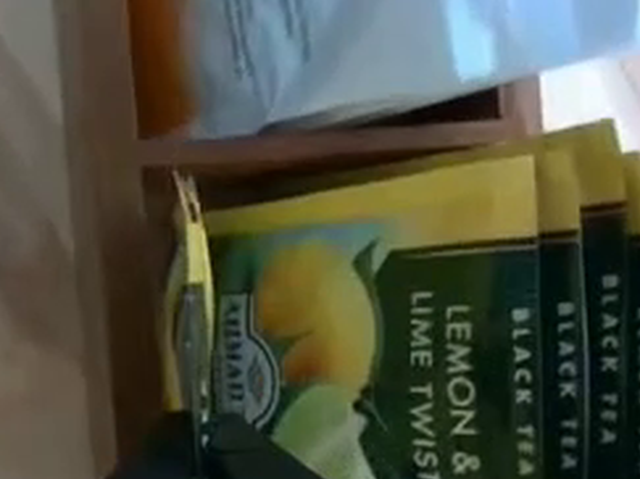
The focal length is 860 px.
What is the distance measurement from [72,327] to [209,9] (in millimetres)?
73

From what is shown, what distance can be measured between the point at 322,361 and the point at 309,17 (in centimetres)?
5.3

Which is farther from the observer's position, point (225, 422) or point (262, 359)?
point (262, 359)

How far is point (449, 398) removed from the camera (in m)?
0.133

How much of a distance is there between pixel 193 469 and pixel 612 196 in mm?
74

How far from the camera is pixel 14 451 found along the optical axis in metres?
0.170

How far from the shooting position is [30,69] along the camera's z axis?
177 mm

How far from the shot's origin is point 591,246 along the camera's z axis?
13.0 cm

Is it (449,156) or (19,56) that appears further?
(19,56)

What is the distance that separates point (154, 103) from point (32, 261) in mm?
48

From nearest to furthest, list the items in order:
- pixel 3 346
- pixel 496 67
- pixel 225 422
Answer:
pixel 225 422 < pixel 496 67 < pixel 3 346

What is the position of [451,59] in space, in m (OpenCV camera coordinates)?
(0.017, -0.024, 0.127)

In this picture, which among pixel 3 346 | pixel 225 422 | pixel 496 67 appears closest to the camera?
pixel 225 422

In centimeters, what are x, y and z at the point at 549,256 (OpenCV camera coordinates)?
(3.1, 0.3, 13.0)

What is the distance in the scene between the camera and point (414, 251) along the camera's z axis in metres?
0.136

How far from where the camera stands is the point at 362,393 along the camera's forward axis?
0.453 ft

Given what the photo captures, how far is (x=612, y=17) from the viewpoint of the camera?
0.423 feet

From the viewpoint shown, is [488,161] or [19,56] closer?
[488,161]

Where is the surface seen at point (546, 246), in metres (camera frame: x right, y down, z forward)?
(0.031, 0.001, 0.130)

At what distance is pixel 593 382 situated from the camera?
0.423 ft

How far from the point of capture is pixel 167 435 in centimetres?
9.5
